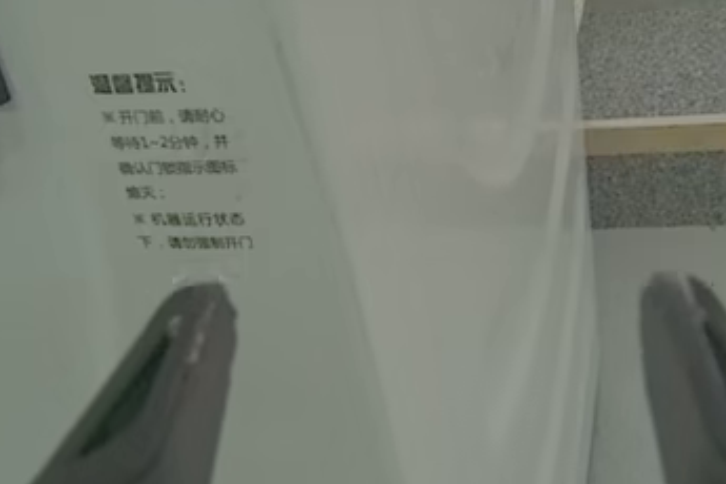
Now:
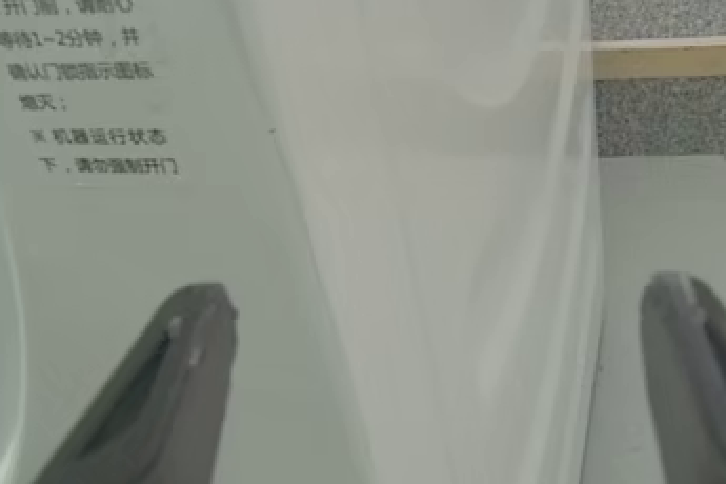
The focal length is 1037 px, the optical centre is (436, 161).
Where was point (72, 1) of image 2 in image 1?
[176, 113]
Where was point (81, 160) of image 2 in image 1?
[172, 239]
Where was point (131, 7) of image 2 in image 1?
[223, 118]
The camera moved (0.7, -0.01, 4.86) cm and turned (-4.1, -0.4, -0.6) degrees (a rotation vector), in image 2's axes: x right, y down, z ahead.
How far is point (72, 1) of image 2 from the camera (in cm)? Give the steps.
Same point in image 1: (176, 113)
Lens distortion: small
Corrected for the turn = (176, 113) rotated by (4.1, 0.4, 0.6) degrees = (183, 36)
Shift in x = 183 - 72 = 111 px
Pixels from centre = 183 - 436 = -253 px
Depth = (focal length × move right - pixels from centre × move ahead) / shift = (1037 × 0.7 - (-253) × 4.86) / 111 = (725.9 - (-1229.58)) / 111 = 1955.48 / 111 = 17.6 cm
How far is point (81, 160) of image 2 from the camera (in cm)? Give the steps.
Same point in image 1: (172, 239)
Lens distortion: small
Corrected for the turn = (172, 239) rotated by (4.1, 0.4, 0.6) degrees = (180, 162)
Shift in x = 180 - 81 = 99 px
Pixels from centre = 180 - 436 = -256 px
Depth = (focal length × move right - pixels from centre × move ahead) / shift = (1037 × 0.7 - (-256) × 4.86) / 99 = (725.9 - (-1244.16)) / 99 = 1970.06 / 99 = 19.9 cm
